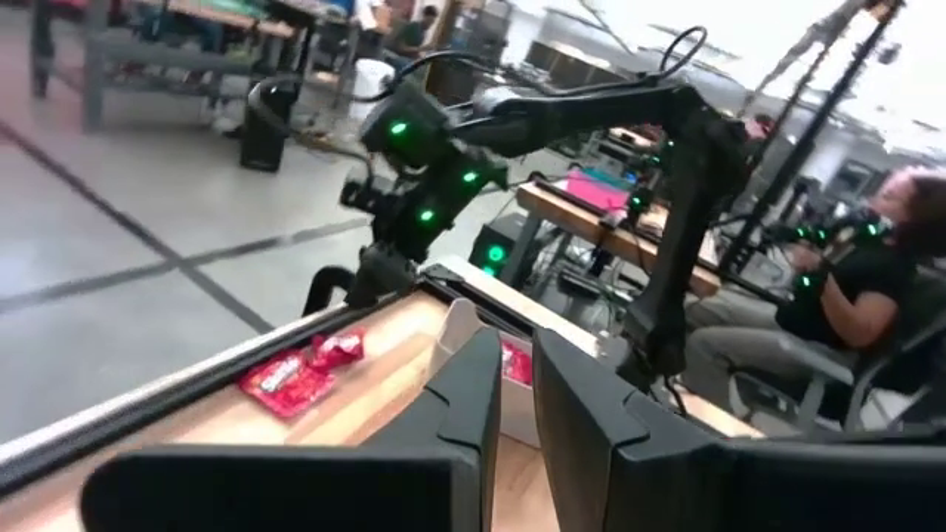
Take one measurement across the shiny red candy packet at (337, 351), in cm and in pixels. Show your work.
Actual span ≈ 5.8 cm
Endpoints: (312, 356), (362, 347)
Span in pixels = √((362 − 312)² + (356 − 347)²) = 51 px
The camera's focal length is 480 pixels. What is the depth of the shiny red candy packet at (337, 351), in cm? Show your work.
Distance = focal length × actual span ÷ span in pixels = 480 × 5.8 ÷ 51 = 54.6 cm
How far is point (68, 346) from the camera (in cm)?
146.8
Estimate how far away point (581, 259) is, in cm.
296.4
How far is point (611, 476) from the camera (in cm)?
6.4
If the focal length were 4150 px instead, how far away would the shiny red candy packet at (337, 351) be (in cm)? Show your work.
Distance = focal length × actual span ÷ span in pixels = 4150 × 5.8 ÷ 51 = 472.0 cm
